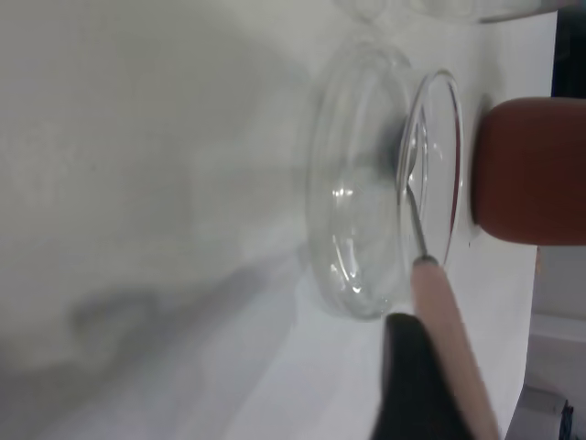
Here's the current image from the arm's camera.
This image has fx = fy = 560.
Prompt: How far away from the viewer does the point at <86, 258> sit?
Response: 96 millimeters

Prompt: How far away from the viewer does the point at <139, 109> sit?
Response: 103 millimeters

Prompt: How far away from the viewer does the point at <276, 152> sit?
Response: 147 millimeters

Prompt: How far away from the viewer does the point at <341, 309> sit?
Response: 193 millimeters

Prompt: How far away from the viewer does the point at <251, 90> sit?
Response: 134 millimeters

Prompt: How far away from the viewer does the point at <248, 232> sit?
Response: 139 millimeters

